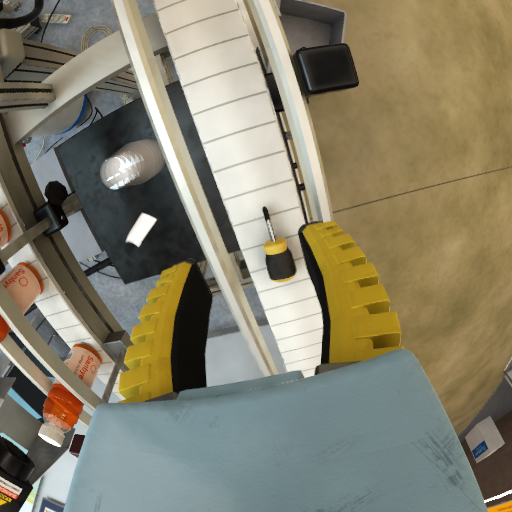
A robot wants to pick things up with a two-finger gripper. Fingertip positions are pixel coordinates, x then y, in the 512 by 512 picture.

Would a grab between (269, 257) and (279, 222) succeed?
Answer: No

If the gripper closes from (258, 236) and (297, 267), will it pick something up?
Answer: Yes

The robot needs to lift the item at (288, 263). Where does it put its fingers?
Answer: [[254, 245], [293, 235]]

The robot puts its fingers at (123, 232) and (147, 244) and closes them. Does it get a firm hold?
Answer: Yes

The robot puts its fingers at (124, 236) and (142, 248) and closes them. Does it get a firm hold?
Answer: No

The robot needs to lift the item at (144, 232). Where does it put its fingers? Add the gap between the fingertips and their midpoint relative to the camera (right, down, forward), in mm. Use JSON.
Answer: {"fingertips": [[130, 215], [154, 237]], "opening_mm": 86, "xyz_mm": [-294, -76, 639]}

